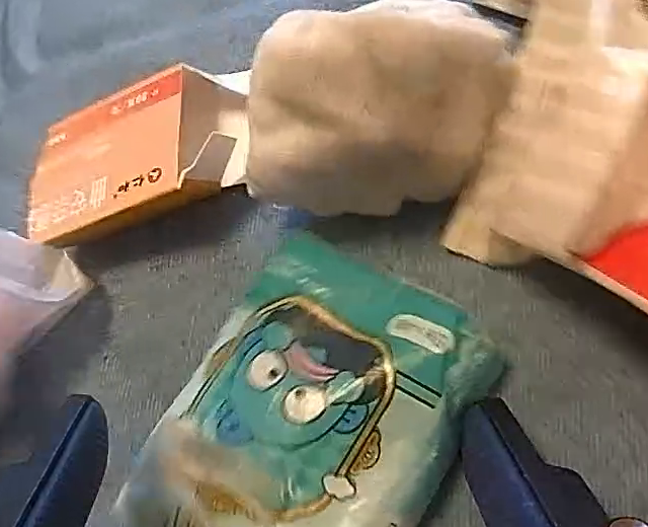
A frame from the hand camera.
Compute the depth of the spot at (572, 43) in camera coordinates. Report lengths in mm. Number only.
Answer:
110
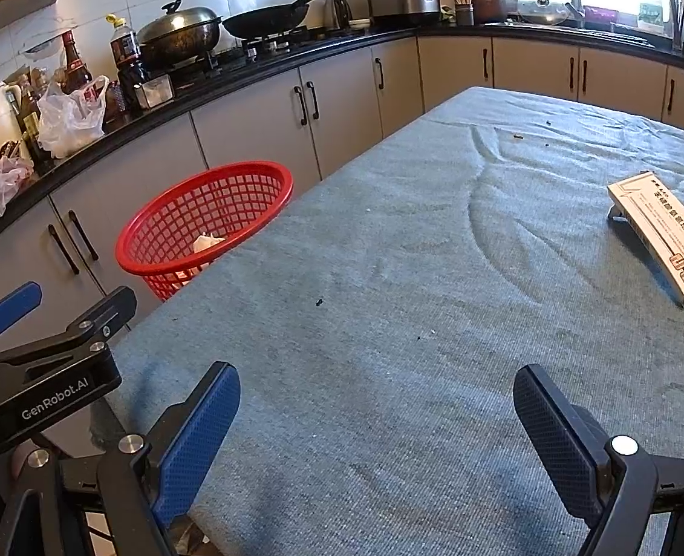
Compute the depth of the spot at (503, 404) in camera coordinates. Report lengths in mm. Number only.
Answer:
157
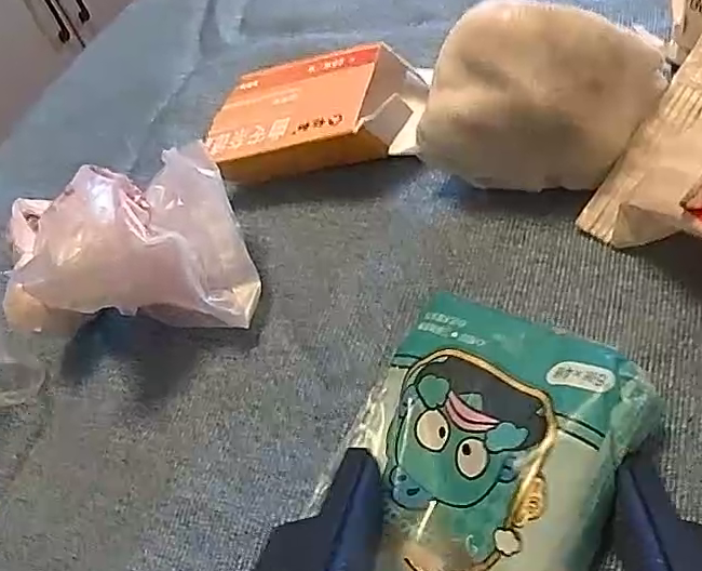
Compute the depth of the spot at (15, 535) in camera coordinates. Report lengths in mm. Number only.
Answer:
167
